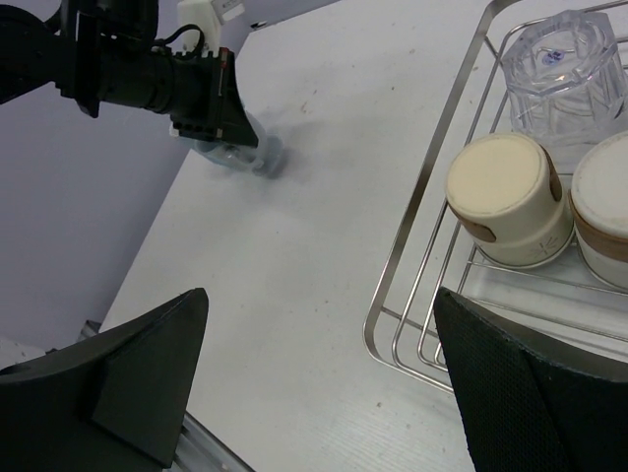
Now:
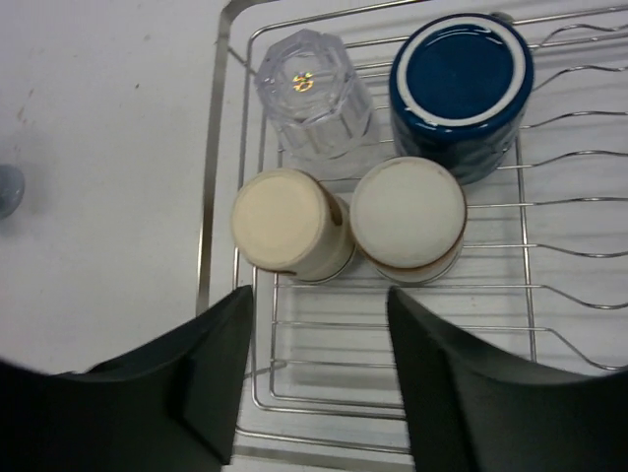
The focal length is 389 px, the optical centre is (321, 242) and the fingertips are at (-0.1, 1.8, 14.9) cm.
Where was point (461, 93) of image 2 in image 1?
out of view
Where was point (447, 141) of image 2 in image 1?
out of view
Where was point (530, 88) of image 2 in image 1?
out of view
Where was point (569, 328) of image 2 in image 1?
out of view
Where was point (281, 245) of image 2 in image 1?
[489, 198]
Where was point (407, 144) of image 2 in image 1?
out of view
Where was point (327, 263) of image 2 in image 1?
[532, 237]
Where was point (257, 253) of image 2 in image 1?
[464, 200]
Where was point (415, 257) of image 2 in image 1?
out of view
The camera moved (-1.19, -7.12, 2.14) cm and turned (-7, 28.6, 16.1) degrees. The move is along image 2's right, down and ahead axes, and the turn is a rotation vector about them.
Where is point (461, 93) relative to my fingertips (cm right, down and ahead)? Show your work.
Match in image 1: out of view, so can't triangulate
Depth ≈ 21.9 cm
Right of the camera = (x - centre x) · depth / focal length = (461 - 321) · 21.9 / 389 = 7.9 cm
Down from the camera = (y - centre y) · depth / focal length = (93 - 242) · 21.9 / 389 = -8.4 cm
Offset = (right, down, depth) - fingertips = (7.9, -8.4, 21.9) - (-0.1, 1.8, 14.9) = (8.0, -10.2, 7.0) cm
Between the fingers? no
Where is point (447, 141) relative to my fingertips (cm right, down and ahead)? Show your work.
Match in image 1: out of view, so can't triangulate
Depth ≈ 22.3 cm
Right of the camera = (x - centre x) · depth / focal length = (447 - 321) · 22.3 / 389 = 7.2 cm
Down from the camera = (y - centre y) · depth / focal length = (141 - 242) · 22.3 / 389 = -5.8 cm
Offset = (right, down, depth) - fingertips = (7.2, -5.8, 22.3) - (-0.1, 1.8, 14.9) = (7.3, -7.6, 7.4) cm
Between the fingers? no
